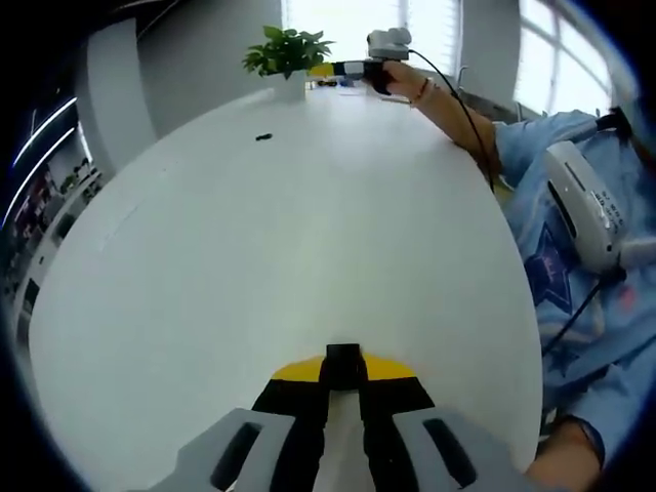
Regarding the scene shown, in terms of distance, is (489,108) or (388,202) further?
(489,108)

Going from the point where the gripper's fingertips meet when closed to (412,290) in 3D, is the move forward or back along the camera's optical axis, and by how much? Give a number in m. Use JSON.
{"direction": "forward", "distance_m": 0.028}

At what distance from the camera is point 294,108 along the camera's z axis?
53.6 centimetres

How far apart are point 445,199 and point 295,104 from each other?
2.068 ft

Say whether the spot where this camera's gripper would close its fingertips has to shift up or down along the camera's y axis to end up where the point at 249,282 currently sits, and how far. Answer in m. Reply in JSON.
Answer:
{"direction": "up", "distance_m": 0.031}

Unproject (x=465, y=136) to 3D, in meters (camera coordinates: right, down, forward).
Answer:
(0.240, -0.225, 0.309)

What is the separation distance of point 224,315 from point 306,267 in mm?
74

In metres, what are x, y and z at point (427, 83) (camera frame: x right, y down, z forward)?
(0.160, -0.306, 0.267)

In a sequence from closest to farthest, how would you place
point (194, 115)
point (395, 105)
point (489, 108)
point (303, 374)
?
point (303, 374) → point (395, 105) → point (194, 115) → point (489, 108)

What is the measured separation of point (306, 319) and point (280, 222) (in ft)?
0.332

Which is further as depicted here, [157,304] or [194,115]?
[194,115]

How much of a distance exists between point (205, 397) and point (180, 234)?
178mm

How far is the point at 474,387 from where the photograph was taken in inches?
4.03

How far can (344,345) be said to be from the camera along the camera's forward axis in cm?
11.3

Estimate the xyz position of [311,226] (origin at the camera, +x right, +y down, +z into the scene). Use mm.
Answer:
(-24, -28, 197)

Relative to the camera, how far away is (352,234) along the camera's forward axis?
0.189 metres

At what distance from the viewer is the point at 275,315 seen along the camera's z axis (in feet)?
0.468

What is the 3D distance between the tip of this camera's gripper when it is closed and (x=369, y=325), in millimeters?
27

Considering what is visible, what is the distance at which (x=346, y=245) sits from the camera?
0.181 m

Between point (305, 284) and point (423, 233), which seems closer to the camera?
point (305, 284)

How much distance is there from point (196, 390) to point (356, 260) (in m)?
0.156

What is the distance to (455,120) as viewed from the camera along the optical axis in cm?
29.4

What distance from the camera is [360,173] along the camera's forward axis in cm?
25.4

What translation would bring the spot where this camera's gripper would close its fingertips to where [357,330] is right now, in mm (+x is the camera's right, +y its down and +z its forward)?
(15, -3, 11)

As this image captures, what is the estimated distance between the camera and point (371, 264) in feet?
0.551

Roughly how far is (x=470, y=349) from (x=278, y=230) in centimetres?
18.7

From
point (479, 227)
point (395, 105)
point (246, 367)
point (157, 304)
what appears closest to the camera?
point (246, 367)
